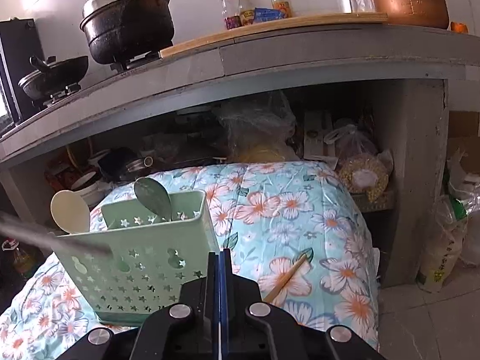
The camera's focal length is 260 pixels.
Tip to tip, the metal spoon at (150,192) measures about 4.9 cm.
Comparing the chopstick at (291,272) with the mint-green utensil caddy at (157,255), the object at greater depth is the chopstick.
